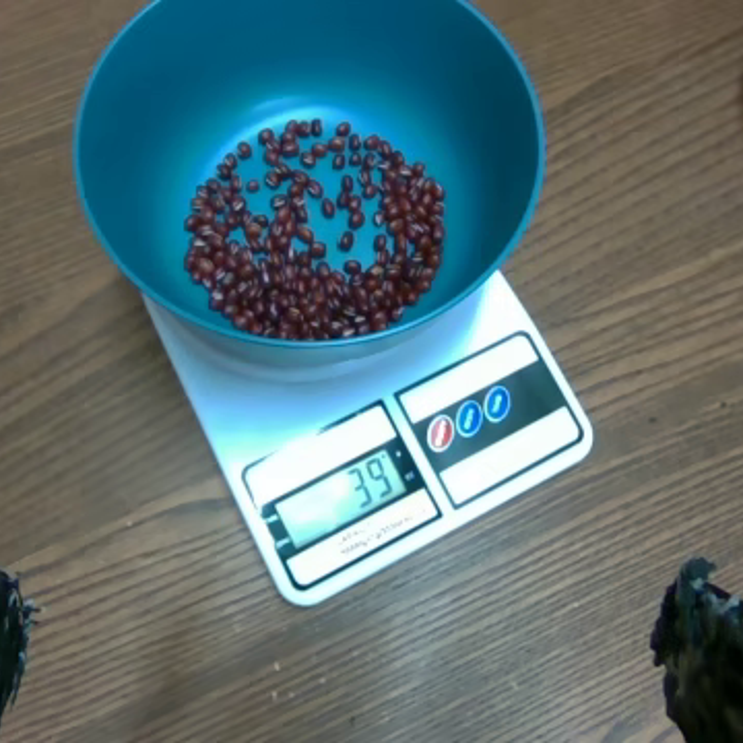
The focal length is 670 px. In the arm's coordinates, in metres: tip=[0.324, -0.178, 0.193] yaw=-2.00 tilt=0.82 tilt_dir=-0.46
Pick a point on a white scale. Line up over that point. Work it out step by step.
White scale: pixel (374, 450)
Spot straight below the gripper: (333, 619)
Error right in the picture ≈ 0.016 m
Error up in the picture ≈ 0.068 m
Picture right, in the arm's axes = (cos(yaw), sin(yaw)) = (cos(-2.00), sin(-2.00)) = (-0.416, -0.909)
Picture up, in the arm's axes = (-sin(yaw), cos(yaw)) = (0.909, -0.416)
Move = error right · picture right + error up · picture up = 0.016 · (-0.416, -0.909) + 0.068 · (0.909, -0.416) = (0.055, -0.043) m
New position = tip + move = (0.324, -0.178) + (0.055, -0.043) = (0.379, -0.221) m
Distance to move = √(0.055² + (-0.043)²) = 0.070 m
Lined up before moving (within 0.02 m)? 0.070 ≥ 0.02, so no
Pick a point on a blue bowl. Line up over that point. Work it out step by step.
Blue bowl: pixel (217, 69)
Spot straight below the gripper: (333, 619)
Error right in the picture ≈ -0.054 m
Error up in the picture ≈ 0.224 m
Picture right, in the arm's axes = (cos(yaw), sin(yaw)) = (cos(-2.00), sin(-2.00)) = (-0.416, -0.909)
Picture up, in the arm's axes = (-sin(yaw), cos(yaw)) = (0.909, -0.416)
Move = error right · picture right + error up · picture up = -0.054 · (-0.416, -0.909) + 0.224 · (0.909, -0.416) = (0.226, -0.044) m
New position = tip + move = (0.324, -0.178) + (0.226, -0.044) = (0.550, -0.222) m
Distance to move = √(0.226² + (-0.044)²) = 0.230 m
Lined up before moving (within 0.02 m)? 0.230 ≥ 0.02, so no
